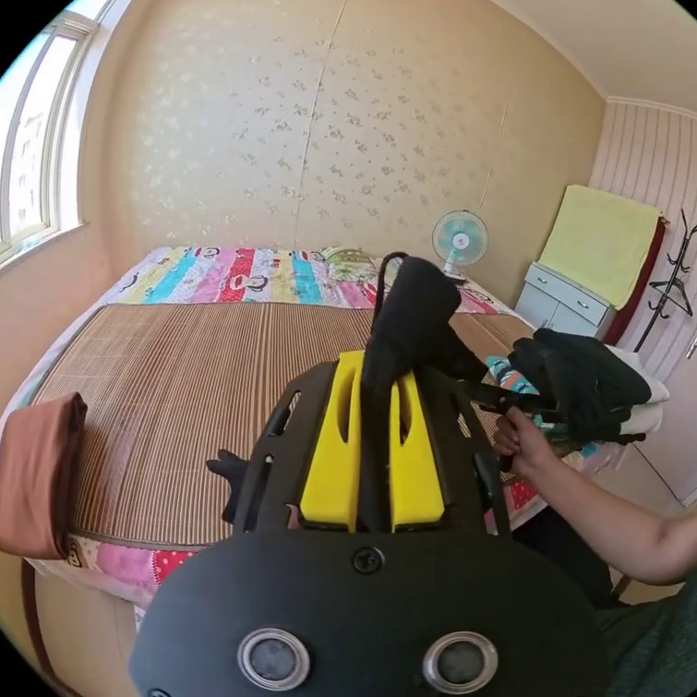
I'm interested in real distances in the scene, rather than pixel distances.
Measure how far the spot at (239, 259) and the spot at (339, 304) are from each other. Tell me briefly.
approx 0.86 metres

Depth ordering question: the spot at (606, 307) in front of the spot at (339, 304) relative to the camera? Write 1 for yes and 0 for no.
0

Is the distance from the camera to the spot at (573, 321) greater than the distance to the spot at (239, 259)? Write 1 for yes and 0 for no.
1

